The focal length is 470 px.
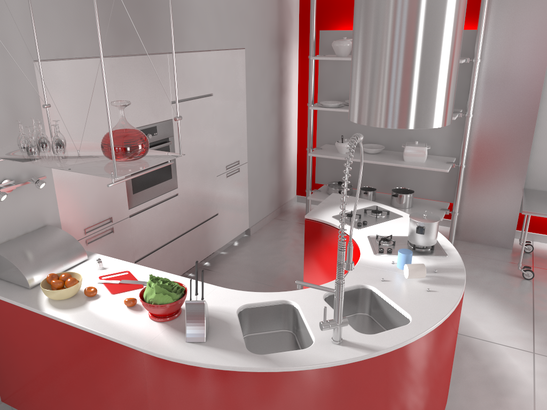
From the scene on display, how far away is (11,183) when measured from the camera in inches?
106

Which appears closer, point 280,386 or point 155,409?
point 280,386

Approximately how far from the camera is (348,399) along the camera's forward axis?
2.08m

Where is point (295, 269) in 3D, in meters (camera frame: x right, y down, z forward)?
(0.22, 0.63, 4.63)

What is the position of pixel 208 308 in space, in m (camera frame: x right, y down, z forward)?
(-0.30, 0.48, 2.20)

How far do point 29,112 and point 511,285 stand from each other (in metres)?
4.12

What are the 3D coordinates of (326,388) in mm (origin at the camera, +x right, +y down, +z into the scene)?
(228, 788, 2028)

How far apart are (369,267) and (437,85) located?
111cm

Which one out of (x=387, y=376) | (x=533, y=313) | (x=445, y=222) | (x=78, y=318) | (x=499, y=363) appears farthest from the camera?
(x=445, y=222)

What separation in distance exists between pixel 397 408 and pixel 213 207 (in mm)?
2840

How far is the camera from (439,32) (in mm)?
2588

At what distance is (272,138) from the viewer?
5562 millimetres

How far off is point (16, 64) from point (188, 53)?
1.57 metres

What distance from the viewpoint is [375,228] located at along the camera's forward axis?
3347 mm

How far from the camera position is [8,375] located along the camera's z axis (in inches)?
107

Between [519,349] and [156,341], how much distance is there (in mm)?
2710

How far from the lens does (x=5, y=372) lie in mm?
2723

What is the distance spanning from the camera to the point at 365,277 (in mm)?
2678

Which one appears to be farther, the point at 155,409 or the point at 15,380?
the point at 15,380

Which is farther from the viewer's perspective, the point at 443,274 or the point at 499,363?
the point at 499,363

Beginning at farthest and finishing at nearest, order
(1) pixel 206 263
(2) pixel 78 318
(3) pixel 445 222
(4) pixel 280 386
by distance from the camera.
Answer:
(3) pixel 445 222 > (1) pixel 206 263 > (2) pixel 78 318 > (4) pixel 280 386

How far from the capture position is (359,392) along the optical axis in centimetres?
209

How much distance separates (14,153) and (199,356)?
1.34 metres
